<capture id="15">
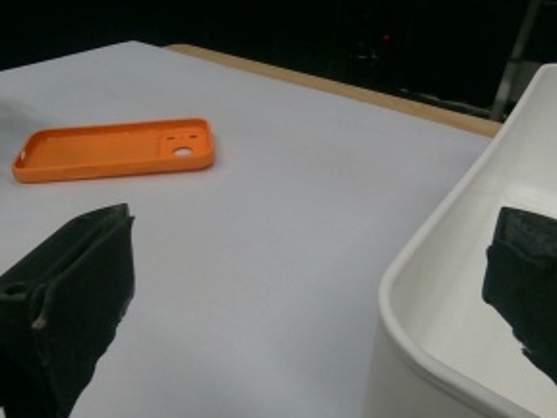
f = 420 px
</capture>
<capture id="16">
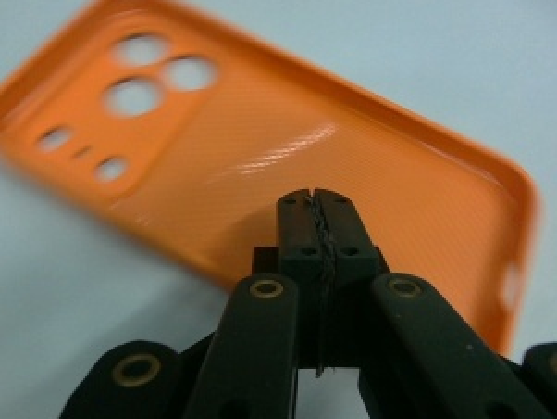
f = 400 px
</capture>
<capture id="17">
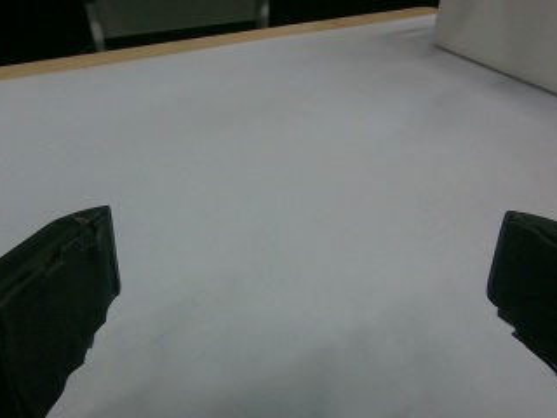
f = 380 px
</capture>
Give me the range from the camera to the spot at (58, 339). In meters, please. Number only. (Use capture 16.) 0.098
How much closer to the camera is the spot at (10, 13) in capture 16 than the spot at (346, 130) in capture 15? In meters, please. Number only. 0.261
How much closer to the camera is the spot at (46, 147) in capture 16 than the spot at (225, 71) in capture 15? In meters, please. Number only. 0.424
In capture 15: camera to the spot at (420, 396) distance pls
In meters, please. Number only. 0.093
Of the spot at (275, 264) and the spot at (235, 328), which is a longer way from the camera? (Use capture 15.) spot at (275, 264)
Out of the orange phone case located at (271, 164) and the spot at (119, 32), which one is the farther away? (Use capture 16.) spot at (119, 32)
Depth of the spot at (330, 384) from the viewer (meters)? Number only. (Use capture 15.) 0.187
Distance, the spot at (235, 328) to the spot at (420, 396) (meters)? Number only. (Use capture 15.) 0.129
